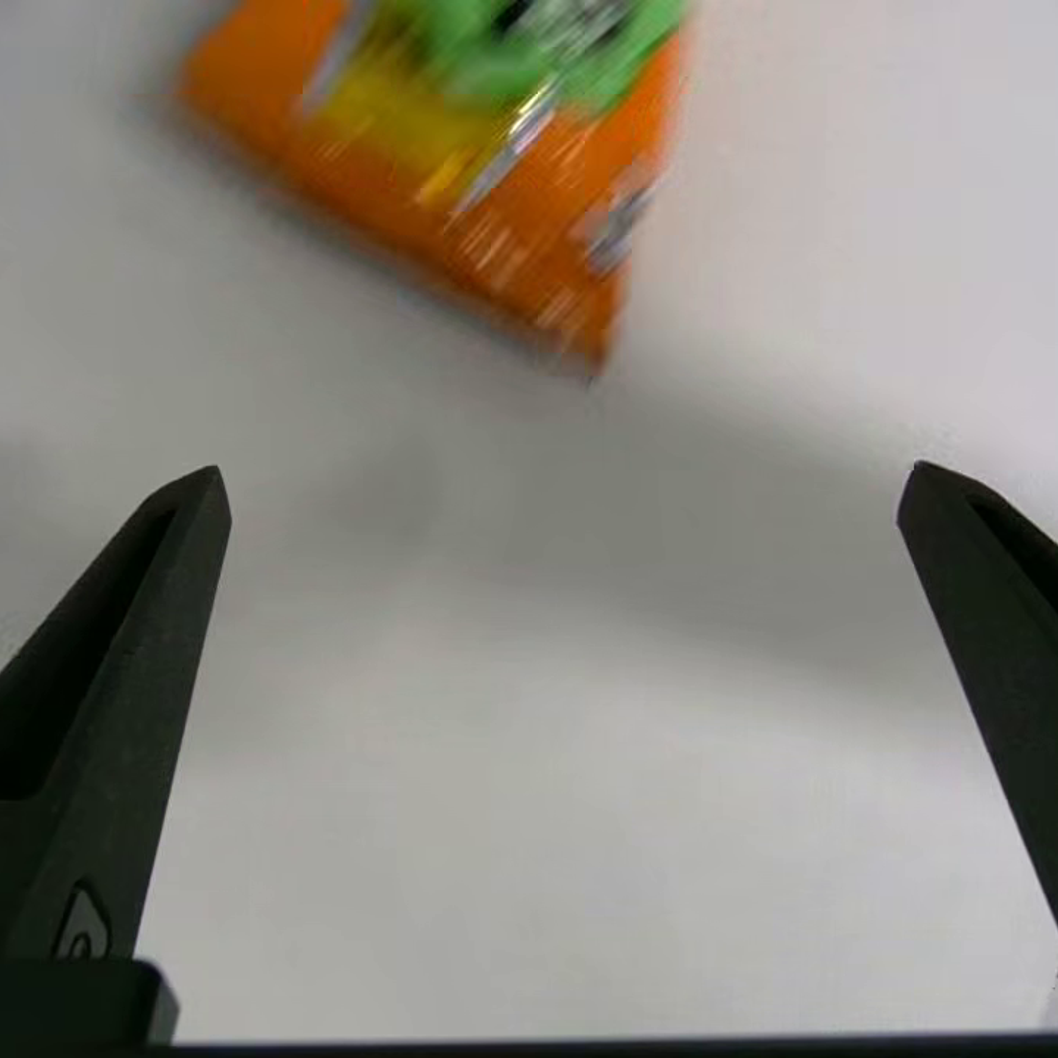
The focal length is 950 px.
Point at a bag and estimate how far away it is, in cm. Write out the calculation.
Position in the image: (460, 147)
Edges: (187, 58), (651, 190)
Size in pixels = sqrt((651 - 187)^2 + (190 - 58)^2) = 482 px
True size: about 10.7 cm
Depth = focal length * true size / size in pixels = 950 * 10.7 / 482 = 21.1 cm
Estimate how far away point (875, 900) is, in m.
0.247
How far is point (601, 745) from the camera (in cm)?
23.7
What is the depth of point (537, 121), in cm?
21.1
